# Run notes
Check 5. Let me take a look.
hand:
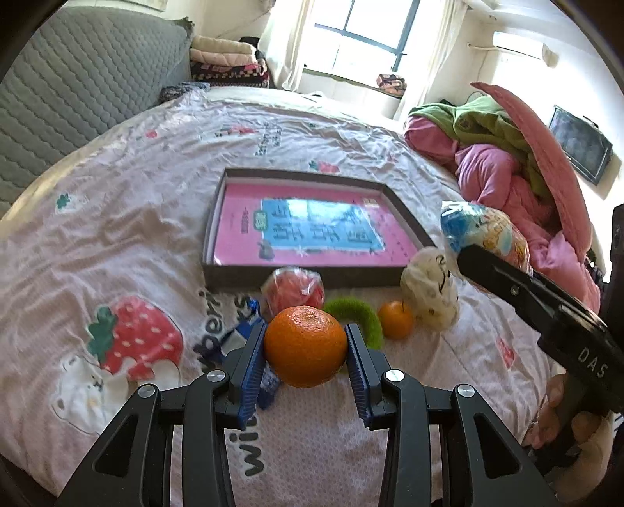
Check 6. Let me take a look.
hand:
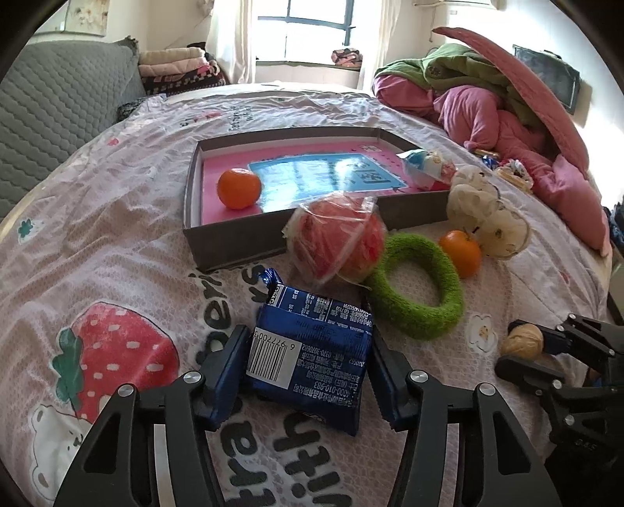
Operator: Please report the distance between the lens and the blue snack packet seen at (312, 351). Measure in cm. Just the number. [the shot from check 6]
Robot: 9.7
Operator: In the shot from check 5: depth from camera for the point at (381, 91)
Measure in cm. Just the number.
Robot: 226.8
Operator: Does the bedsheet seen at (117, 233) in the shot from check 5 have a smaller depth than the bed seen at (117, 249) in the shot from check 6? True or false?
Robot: false
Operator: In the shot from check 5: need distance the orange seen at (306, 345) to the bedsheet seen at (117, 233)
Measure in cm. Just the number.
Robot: 30.6
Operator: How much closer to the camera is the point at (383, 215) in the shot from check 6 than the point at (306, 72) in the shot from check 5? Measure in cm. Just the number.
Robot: 189.5
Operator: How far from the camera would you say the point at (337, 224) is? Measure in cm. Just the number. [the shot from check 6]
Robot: 10.4
